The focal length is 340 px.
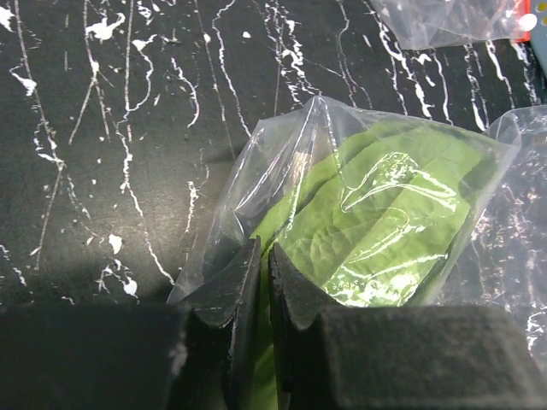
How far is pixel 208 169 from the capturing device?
0.183m

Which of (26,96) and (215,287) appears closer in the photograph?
(215,287)

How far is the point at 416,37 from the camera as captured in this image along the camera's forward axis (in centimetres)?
28.1

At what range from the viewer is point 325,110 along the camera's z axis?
171 millimetres

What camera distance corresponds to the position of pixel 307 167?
0.158 metres

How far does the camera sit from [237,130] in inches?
7.65

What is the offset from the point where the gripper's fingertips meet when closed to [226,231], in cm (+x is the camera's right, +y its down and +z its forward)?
(-1.7, -0.7, 0.8)

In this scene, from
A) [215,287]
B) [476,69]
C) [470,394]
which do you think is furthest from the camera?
[476,69]

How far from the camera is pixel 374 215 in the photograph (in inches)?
5.63

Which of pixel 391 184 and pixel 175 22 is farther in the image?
pixel 175 22

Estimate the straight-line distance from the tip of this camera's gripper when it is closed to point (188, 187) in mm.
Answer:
57

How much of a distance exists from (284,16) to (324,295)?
203mm

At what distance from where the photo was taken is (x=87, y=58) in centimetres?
16.5

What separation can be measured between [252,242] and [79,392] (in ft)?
0.373

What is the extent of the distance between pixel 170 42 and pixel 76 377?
19.3 cm

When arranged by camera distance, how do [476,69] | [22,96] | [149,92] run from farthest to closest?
1. [476,69]
2. [149,92]
3. [22,96]

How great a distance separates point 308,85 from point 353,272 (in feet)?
0.454

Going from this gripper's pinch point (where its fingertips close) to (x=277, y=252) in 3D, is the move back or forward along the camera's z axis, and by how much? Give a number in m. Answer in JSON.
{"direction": "back", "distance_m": 0.022}

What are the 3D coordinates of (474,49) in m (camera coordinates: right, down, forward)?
(0.199, -0.152, 0.317)

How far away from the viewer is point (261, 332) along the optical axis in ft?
0.391

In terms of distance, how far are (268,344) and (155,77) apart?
146 millimetres

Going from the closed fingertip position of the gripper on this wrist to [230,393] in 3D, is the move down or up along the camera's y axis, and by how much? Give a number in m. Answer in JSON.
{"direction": "down", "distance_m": 0.018}

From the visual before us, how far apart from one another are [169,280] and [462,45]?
33.0 cm

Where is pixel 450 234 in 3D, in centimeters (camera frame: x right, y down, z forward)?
(8.2, 1.2, 14.9)

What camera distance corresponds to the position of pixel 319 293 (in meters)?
0.088

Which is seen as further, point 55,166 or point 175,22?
point 175,22

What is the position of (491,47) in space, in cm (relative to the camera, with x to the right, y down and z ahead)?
(22.3, -15.9, 33.0)
